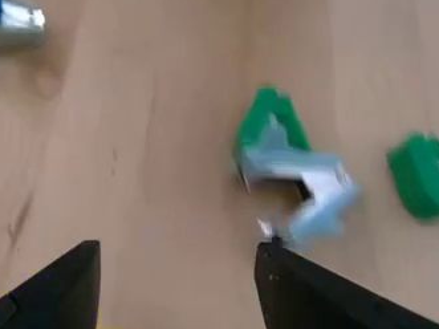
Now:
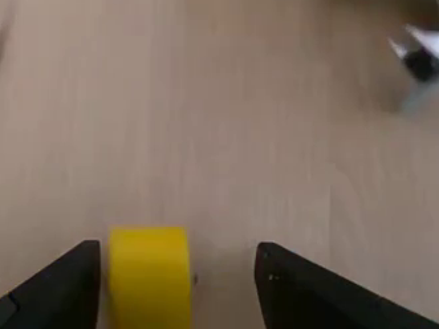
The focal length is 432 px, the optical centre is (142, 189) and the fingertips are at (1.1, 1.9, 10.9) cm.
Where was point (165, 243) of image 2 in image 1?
out of view
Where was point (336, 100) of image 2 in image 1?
[236, 252]
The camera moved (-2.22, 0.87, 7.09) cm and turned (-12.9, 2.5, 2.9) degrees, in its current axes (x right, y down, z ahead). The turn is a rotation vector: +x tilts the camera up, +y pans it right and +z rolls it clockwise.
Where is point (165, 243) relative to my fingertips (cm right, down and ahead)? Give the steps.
Same point in image 1: out of view, so can't triangulate
Depth ≈ 9.5 cm
Right of the camera = (x − centre x) × depth / focal length = (165 − 142) × 9.5 / 432 = 0.5 cm
Down from the camera = (y − centre y) × depth / focal length = (243 − 189) × 9.5 / 432 = 1.2 cm
From the fingertips = (right, down, depth) − fingertips = (0.5, 1.2, 9.5) − (1.1, 1.9, 10.9) = (-0.6, -0.7, -1.4) cm
Between the fingers? maybe
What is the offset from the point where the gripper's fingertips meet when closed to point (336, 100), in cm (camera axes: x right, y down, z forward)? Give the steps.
Same point in image 1: (236, 252)
Lens distortion: small
Without the rotation = (236, 252) rotated by (12.9, -2.5, -2.9) degrees = (216, 150)
Shift in x = 216 − 336 = -120 px
Pixels from centre = 216 − 142 = 74 px
Depth = (focal length × move right − pixels from centre × move ahead) / shift = (432 × (-2.22) − 74 × 7.09) / (-120) = (-959.04 − 524.66) / (-120) = -1483.7 / (-120) = 12.4 cm
Right of the camera = (x − centre x) × depth / focal length = (336 − 142) × 12.4 / 432 = 5.6 cm
Down from the camera = (y − centre y) × depth / focal length = (100 − 189) × 12.4 / 432 = -2.6 cm
From the fingertips = (right, down, depth) − fingertips = (5.6, -2.6, 12.4) − (1.1, 1.9, 10.9) = (4.5, -4.5, 1.5) cm
Between the fingers? no
